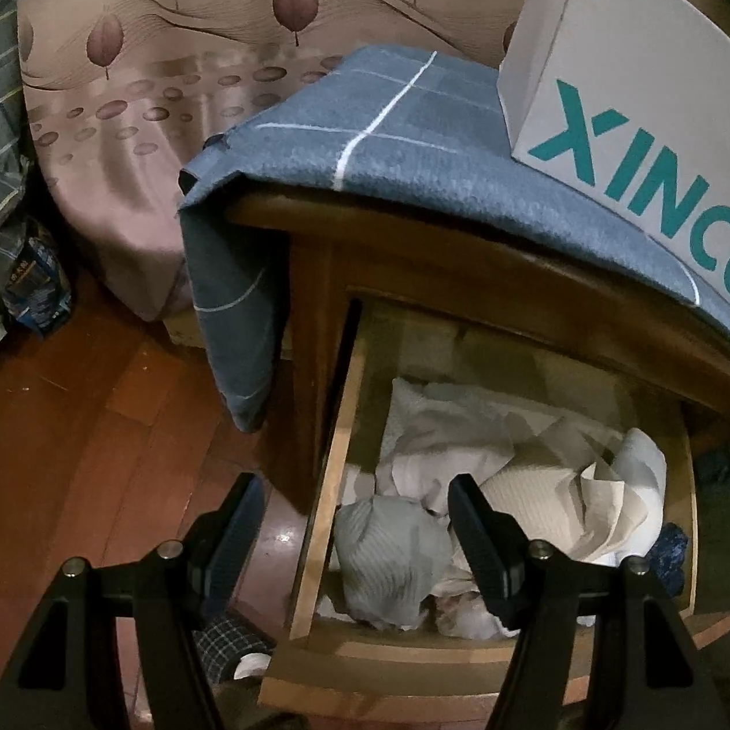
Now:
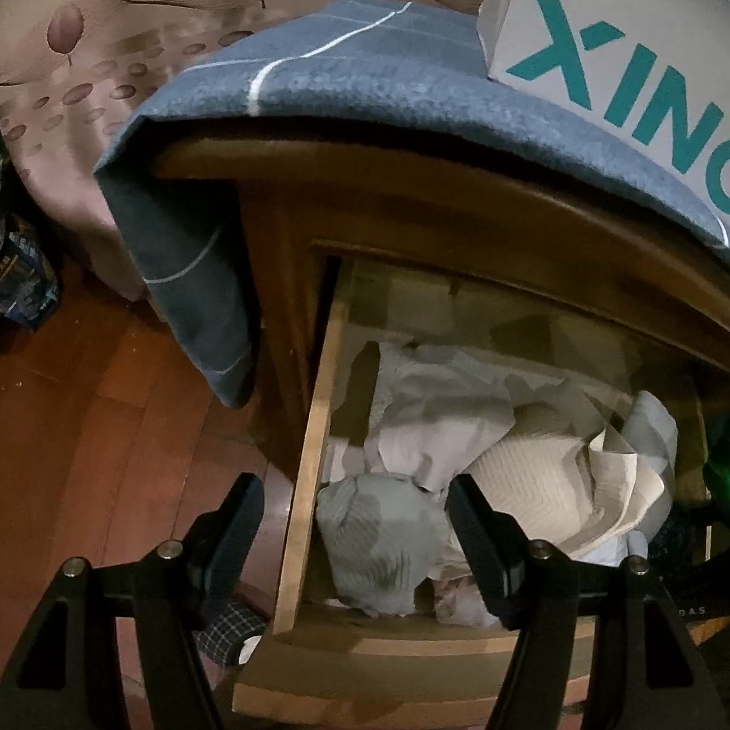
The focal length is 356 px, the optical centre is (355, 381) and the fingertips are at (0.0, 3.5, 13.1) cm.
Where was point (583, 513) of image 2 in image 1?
[574, 535]
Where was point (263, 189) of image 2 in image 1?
[315, 240]
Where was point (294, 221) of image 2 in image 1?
[335, 268]
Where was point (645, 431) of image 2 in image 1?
[634, 463]
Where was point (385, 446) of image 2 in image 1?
[398, 472]
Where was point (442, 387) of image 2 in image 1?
[450, 421]
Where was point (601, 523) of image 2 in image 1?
[591, 543]
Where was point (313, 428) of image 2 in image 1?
[336, 452]
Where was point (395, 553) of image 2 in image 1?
[405, 570]
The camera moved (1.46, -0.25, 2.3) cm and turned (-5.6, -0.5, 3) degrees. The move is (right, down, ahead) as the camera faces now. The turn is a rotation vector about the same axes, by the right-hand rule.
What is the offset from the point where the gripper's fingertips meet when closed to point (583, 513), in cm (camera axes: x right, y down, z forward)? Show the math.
Same point in image 1: (574, 535)
Lens distortion: too large to triangulate
Depth ≈ 15.9 cm
Right of the camera ≈ 12.8 cm
Down from the camera ≈ 7.4 cm
Offset = (right, down, depth) − fingertips = (12.8, 7.4, 15.9) − (0.0, 3.5, 13.1) = (12.8, 3.9, 2.8) cm
Would the fingertips close on that exact spot? no
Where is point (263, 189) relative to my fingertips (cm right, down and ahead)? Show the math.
Same point in image 1: (315, 240)
Lens distortion: too large to triangulate
Depth ≈ 12.2 cm
Right of the camera ≈ -3.6 cm
Down from the camera ≈ -7.5 cm
Offset = (right, down, depth) − fingertips = (-3.6, -7.5, 12.2) − (0.0, 3.5, 13.1) = (-3.6, -11.0, -0.9) cm
Would the fingertips close on that exact spot? no
